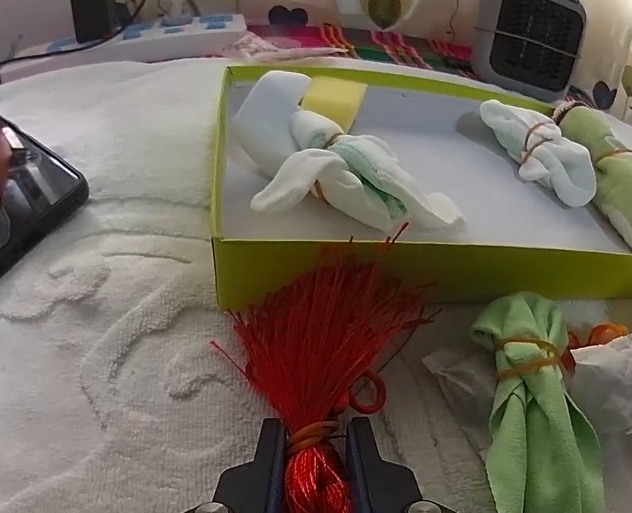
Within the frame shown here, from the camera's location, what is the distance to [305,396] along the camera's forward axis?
119 millimetres

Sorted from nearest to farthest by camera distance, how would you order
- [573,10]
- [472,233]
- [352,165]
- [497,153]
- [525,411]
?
[525,411]
[352,165]
[472,233]
[497,153]
[573,10]

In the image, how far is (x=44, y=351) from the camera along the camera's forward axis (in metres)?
0.130

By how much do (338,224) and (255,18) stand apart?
0.402 metres

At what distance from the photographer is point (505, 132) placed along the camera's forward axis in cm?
23.2

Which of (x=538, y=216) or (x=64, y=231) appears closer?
(x=64, y=231)

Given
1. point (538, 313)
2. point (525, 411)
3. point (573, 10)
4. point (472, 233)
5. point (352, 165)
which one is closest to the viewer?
point (525, 411)

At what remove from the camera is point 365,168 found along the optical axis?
0.520 ft

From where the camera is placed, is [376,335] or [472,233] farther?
[472,233]

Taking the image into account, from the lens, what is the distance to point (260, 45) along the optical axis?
1.071ft

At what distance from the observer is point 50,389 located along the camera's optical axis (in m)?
0.121

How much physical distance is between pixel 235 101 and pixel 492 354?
0.614ft

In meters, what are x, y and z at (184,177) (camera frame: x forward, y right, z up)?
(0.203, -0.065, 0.041)

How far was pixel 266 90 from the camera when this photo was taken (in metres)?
0.181

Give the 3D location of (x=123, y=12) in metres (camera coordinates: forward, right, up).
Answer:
(0.401, -0.219, 0.297)

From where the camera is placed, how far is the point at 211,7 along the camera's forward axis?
0.428 metres

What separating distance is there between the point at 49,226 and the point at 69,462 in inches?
4.34

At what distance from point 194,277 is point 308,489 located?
9.4cm

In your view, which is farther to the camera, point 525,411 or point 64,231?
point 64,231

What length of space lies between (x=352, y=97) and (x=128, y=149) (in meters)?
0.124

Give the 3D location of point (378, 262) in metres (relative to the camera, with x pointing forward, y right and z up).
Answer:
(0.135, 0.020, -0.002)

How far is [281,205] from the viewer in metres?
0.148

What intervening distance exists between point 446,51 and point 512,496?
0.498 meters
